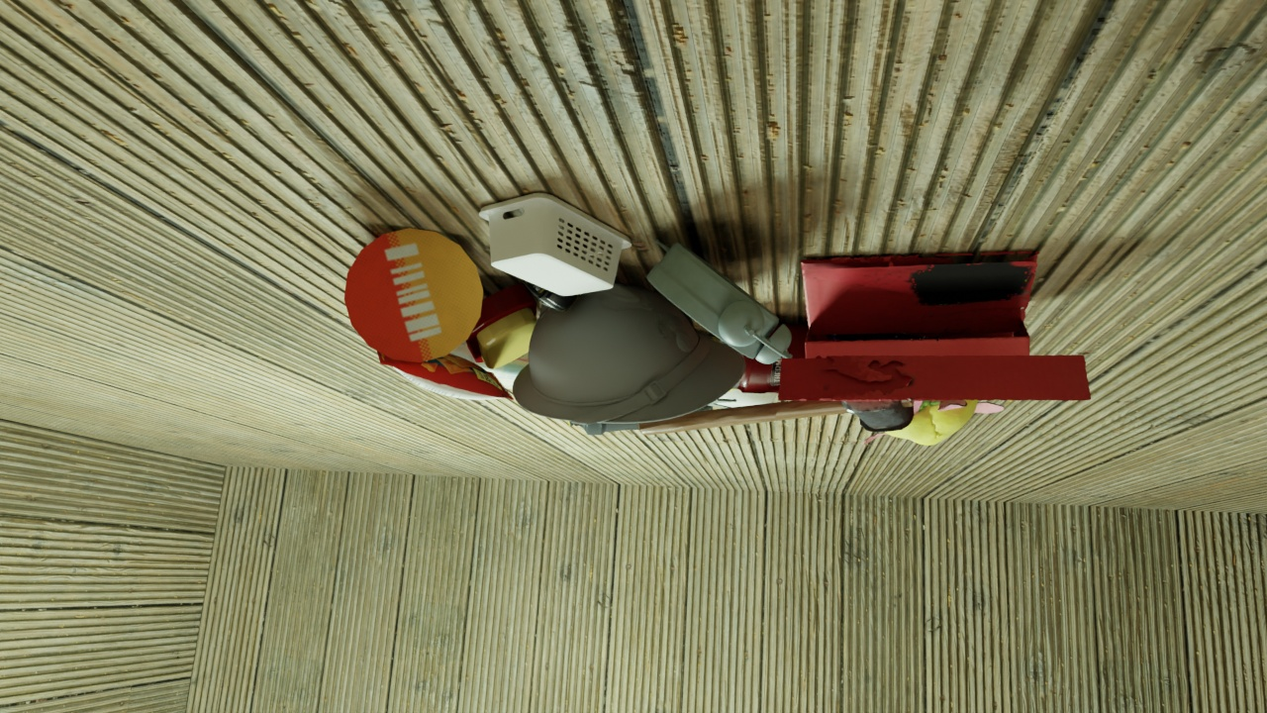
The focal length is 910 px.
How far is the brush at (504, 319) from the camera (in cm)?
103.8
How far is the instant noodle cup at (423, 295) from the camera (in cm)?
89.9
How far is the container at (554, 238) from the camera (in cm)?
80.7
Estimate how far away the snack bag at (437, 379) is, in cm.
100.3
